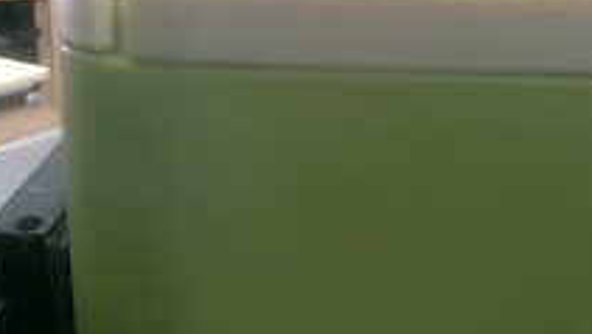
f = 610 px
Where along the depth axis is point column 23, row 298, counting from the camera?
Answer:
~7.3 centimetres
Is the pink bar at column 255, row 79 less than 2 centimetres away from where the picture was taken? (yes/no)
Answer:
no pink bar visible
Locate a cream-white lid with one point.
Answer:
column 413, row 21
